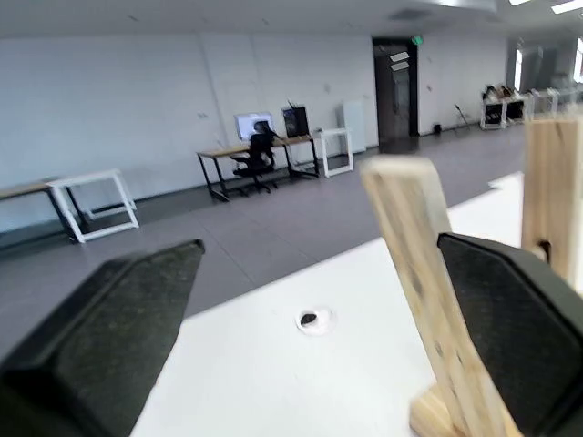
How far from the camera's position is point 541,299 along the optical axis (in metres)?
0.056

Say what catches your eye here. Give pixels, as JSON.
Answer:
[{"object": "standing legs", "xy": [428, 291]}]

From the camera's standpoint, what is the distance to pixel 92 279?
6.1 centimetres

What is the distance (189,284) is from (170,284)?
10mm

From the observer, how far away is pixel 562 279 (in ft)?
0.197

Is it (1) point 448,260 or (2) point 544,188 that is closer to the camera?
(1) point 448,260

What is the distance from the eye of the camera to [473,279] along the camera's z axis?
7.9 cm

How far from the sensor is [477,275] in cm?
7.6

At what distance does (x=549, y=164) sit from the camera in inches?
5.59

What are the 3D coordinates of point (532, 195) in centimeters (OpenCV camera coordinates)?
(12.7, -2.1, 15.3)

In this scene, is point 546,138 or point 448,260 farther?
point 546,138

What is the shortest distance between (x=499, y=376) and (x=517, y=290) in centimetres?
2.3

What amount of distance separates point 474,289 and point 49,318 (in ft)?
0.326

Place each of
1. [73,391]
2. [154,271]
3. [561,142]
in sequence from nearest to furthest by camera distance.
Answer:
[73,391]
[154,271]
[561,142]

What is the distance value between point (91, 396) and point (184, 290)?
37 millimetres

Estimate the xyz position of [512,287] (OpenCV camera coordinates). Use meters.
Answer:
(0.048, 0.012, 0.063)

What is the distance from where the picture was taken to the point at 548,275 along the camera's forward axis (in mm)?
61

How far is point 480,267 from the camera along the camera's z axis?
7.5 centimetres
